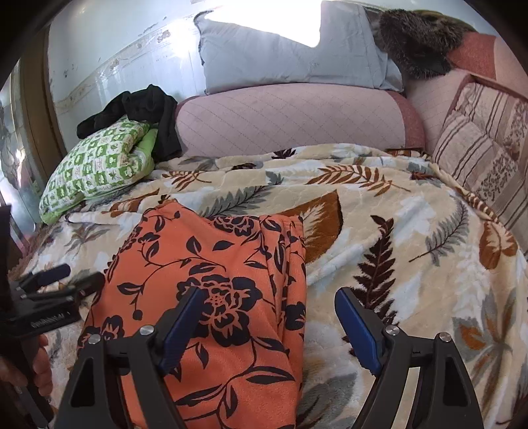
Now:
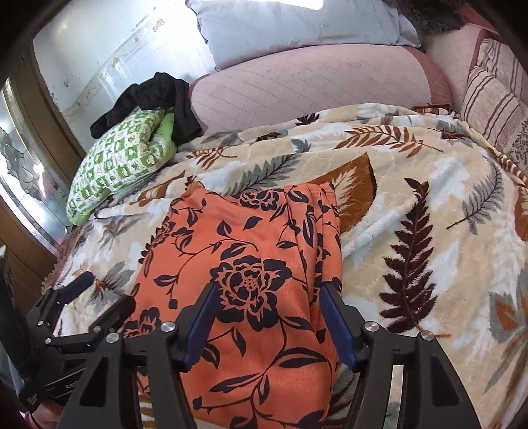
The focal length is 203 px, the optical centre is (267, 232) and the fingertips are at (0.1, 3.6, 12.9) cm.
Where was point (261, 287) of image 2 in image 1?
[230, 305]
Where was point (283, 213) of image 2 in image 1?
[256, 239]
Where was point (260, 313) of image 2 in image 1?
[227, 330]
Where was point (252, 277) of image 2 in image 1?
[219, 295]
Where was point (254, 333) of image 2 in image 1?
[220, 349]
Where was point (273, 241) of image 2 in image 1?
[243, 263]
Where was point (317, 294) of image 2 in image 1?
[282, 317]
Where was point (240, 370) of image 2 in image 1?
[205, 383]
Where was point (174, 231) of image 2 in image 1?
[141, 236]
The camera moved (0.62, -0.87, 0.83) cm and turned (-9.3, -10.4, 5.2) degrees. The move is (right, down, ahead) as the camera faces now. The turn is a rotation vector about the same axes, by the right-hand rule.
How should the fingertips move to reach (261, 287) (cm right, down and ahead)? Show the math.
Same point in image 1: (230, 305)
Lens distortion: too large to triangulate
Depth by eye ≈ 15.6 cm
Right of the camera ≈ -0.5 cm
Down from the camera ≈ 4.4 cm
Offset = (right, down, depth) - fingertips = (-0.5, 4.4, 15.6) - (0.1, 3.6, 12.9) = (-0.6, 0.8, 2.7) cm
Would the fingertips close on that exact spot? no
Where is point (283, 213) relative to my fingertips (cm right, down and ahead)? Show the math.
Same point in image 1: (256, 239)
Lens distortion: small
With the camera's turn undone = (256, 239) rotated by (9.3, 10.4, -5.2) degrees = (292, 205)
Parallax in x = 292 - 283 = 9 px, too small to triangulate
Depth by eye ≈ 20.7 cm
Right of the camera = (x - centre x) * depth / focal length = (283 - 267) * 20.7 / 203 = 1.6 cm
Down from the camera = (y - centre y) * depth / focal length = (213 - 232) * 20.7 / 203 = -1.9 cm
Offset = (right, down, depth) - fingertips = (1.6, -1.9, 20.7) - (0.1, 3.6, 12.9) = (1.5, -5.5, 7.8) cm
Would the fingertips close on that exact spot? no
